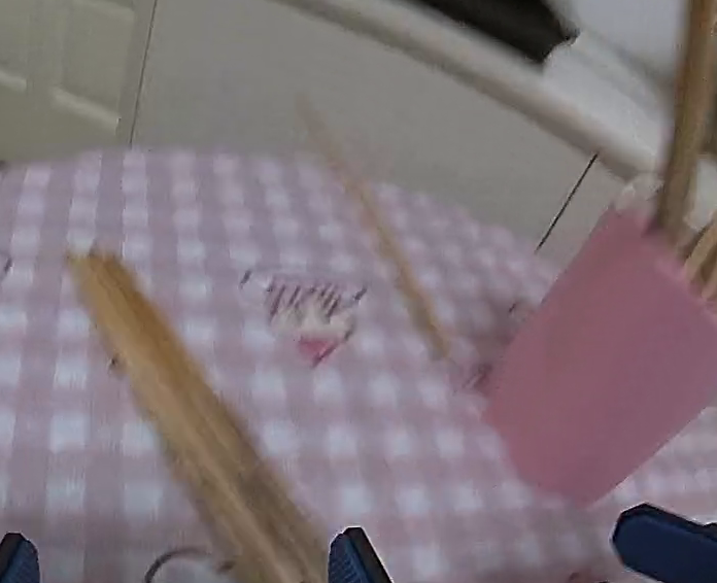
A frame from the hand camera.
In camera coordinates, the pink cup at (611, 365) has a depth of 21 centimeters.
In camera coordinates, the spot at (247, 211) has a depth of 31 centimeters.
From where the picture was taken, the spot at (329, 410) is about 23 centimeters away.
